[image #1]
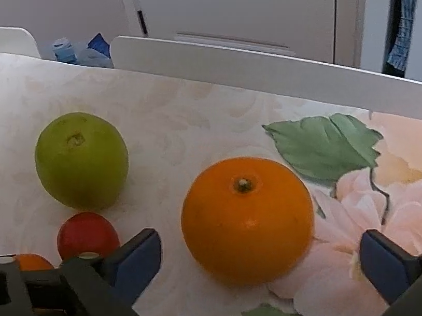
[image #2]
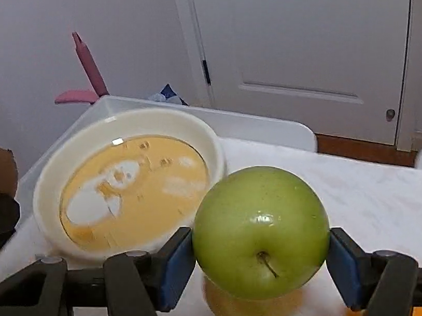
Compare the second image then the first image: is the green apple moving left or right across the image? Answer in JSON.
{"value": "left"}
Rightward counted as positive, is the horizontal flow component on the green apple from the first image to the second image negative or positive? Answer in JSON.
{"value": "positive"}
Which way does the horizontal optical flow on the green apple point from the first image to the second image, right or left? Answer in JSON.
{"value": "right"}
